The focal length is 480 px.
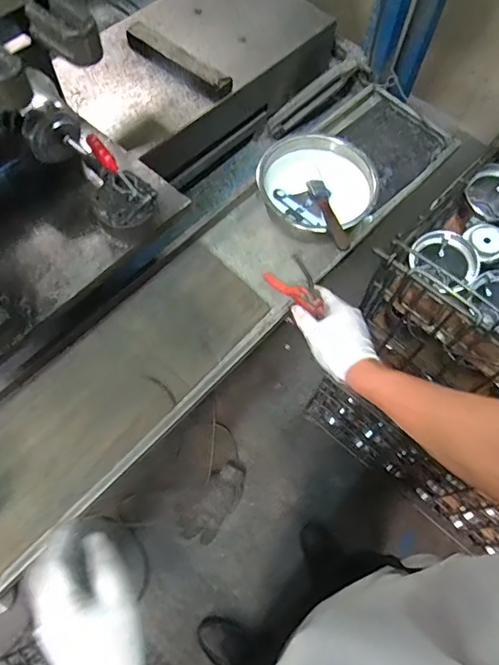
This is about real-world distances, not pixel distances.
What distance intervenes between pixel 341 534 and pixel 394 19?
117.1cm

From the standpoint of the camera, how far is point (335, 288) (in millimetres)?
786

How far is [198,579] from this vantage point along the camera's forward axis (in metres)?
1.243

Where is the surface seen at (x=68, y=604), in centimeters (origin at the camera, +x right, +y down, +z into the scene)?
(-14.6, 22.0, 39.1)

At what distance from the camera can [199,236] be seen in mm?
734

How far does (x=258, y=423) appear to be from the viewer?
140.0cm

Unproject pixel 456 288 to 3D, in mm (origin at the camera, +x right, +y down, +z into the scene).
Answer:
(271, -57, 632)

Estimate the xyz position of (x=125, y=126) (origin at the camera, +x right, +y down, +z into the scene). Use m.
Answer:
(-0.179, -0.297, 0.699)

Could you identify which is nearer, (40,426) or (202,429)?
(40,426)

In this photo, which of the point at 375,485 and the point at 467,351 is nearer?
the point at 467,351

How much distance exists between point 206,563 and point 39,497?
820mm

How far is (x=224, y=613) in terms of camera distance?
120.9 centimetres

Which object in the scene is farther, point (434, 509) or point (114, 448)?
point (434, 509)

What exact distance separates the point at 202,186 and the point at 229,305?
0.941ft

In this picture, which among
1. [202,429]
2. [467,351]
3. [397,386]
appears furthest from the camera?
[202,429]

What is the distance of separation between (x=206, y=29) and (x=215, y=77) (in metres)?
0.129

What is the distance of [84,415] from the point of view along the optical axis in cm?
60.1

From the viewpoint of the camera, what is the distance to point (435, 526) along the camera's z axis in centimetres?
121.0

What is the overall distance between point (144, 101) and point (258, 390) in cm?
88.8

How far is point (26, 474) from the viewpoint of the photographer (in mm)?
570

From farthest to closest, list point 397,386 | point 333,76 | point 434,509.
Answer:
point 434,509
point 333,76
point 397,386

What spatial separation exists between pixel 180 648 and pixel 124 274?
3.258 feet

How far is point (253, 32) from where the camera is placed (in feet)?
2.496
